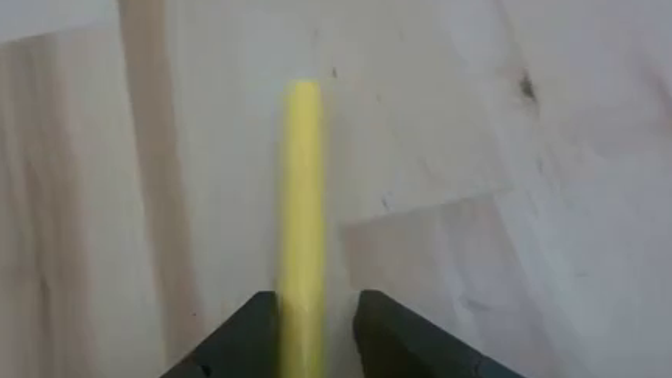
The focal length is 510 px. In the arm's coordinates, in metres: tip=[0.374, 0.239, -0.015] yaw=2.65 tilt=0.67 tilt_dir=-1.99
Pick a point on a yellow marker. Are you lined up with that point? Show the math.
Yellow marker: pixel (302, 215)
Going straight down, the gripper lands at: (322, 311)
Offset right in the image ≈ -0.004 m
Offset up in the image ≈ 0.020 m
Image right, in the arm's axes = (cos(yaw), sin(yaw)) = (cos(2.65), sin(2.65)) = (-0.882, 0.472)
Image up, in the arm's axes = (-sin(yaw), cos(yaw)) = (-0.472, -0.882)
Move = offset right × image right + offset up × image up = -0.004 × (-0.882, 0.472) + 0.020 × (-0.472, -0.882) = (-0.006, -0.020) m
New position = tip + move = (0.374, 0.239) + (-0.006, -0.020) = (0.368, 0.219) m
Distance to move = √((-0.006)² + (-0.020)²) = 0.021 m
Lined up (within 0.02 m)? 0.021 ≥ 0.02, so no
